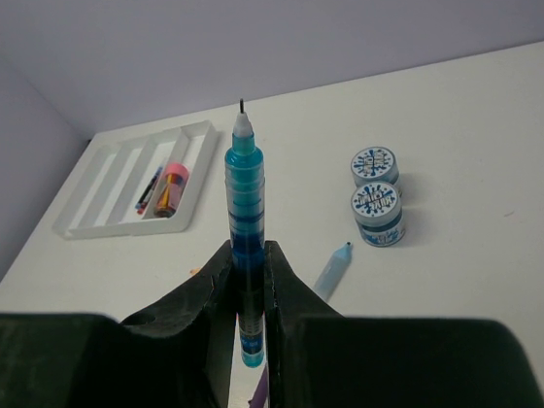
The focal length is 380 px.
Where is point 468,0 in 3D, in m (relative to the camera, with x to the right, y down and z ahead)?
(0.331, -0.343, 0.637)

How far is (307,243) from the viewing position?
0.59 metres

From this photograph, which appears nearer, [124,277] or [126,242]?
[124,277]

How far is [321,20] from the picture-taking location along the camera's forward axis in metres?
0.71

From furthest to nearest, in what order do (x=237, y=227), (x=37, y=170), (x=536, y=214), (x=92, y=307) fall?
(x=37, y=170)
(x=92, y=307)
(x=536, y=214)
(x=237, y=227)

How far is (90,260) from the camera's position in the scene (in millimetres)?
752

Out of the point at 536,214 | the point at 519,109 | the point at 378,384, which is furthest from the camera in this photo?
the point at 519,109

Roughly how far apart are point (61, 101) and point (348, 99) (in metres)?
0.76

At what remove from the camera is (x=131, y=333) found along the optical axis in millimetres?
41

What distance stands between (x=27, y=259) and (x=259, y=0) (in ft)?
2.41

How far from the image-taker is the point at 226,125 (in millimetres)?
862

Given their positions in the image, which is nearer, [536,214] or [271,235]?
[536,214]

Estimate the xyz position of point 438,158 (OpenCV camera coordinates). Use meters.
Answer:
(0.259, -0.070, 0.595)

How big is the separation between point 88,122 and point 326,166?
29.12 inches

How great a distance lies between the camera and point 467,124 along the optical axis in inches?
24.14

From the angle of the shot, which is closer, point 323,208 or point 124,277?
point 323,208

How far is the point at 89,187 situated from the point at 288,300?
93.9 cm

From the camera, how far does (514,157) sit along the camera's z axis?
1.794ft

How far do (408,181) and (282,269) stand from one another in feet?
1.72

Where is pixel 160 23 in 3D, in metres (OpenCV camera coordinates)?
(-0.227, -0.368, 0.765)

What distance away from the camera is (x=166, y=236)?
71.4 centimetres

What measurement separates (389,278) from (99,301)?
499mm

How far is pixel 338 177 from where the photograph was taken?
2.121 ft
